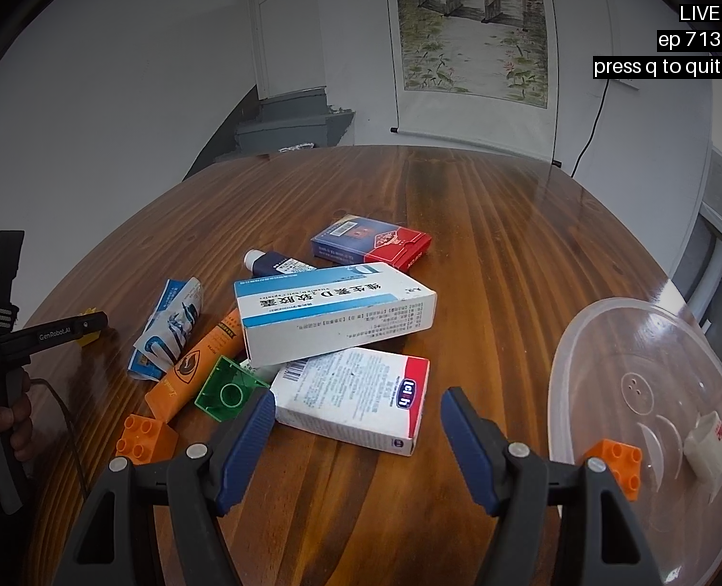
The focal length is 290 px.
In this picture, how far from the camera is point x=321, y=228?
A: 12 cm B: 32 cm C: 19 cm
B: 32 cm
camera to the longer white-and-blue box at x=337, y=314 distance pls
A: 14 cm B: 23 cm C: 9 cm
A: 14 cm
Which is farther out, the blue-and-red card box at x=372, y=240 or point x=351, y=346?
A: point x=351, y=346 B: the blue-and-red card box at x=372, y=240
B: the blue-and-red card box at x=372, y=240
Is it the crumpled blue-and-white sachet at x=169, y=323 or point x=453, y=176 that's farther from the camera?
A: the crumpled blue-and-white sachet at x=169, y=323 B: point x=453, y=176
B: point x=453, y=176
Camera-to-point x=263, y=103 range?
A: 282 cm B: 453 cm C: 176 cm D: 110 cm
C: 176 cm
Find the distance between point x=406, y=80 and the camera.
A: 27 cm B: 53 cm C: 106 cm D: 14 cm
C: 106 cm
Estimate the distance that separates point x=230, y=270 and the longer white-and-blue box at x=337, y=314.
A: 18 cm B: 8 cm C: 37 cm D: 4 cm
A: 18 cm
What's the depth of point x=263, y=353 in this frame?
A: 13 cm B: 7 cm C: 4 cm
A: 13 cm
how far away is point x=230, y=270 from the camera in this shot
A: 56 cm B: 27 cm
B: 27 cm
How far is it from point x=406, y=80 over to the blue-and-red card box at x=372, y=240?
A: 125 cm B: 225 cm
A: 125 cm
